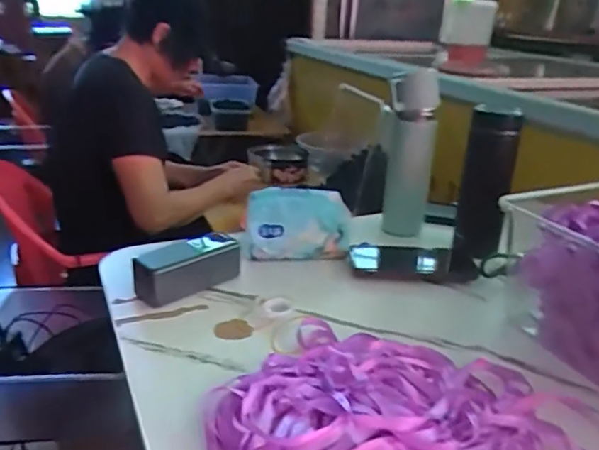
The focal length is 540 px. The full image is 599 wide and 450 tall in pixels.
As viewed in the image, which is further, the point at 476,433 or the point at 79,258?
the point at 79,258

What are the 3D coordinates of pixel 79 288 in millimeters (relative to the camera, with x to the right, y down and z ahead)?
(-437, 126, 1076)

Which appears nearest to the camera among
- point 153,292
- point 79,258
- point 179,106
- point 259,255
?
point 153,292

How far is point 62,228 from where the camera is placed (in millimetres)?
1797

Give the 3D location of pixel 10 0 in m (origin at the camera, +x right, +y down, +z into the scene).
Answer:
(-1.312, -1.020, 2.463)

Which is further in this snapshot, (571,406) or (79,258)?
(79,258)

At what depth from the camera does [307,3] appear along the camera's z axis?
104.68 inches

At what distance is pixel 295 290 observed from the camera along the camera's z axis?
2.362 feet

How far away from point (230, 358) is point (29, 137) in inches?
65.21

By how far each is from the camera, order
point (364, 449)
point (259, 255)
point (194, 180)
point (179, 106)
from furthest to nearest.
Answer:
point (179, 106)
point (194, 180)
point (259, 255)
point (364, 449)

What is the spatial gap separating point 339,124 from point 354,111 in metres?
0.093

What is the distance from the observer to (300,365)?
0.508 metres

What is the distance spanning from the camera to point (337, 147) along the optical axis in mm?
1647

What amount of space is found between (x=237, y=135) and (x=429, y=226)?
153.1cm

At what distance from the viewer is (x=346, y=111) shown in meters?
1.556

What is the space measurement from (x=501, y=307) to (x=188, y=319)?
37.3 cm

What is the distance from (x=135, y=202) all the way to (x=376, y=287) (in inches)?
28.58

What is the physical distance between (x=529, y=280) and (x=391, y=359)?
0.646 feet

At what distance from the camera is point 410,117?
79.1cm

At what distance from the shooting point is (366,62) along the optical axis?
1.976 meters

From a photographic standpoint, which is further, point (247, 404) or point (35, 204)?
point (35, 204)

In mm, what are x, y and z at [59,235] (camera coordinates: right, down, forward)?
(-809, 35, 1829)

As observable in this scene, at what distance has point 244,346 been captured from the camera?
57.7cm
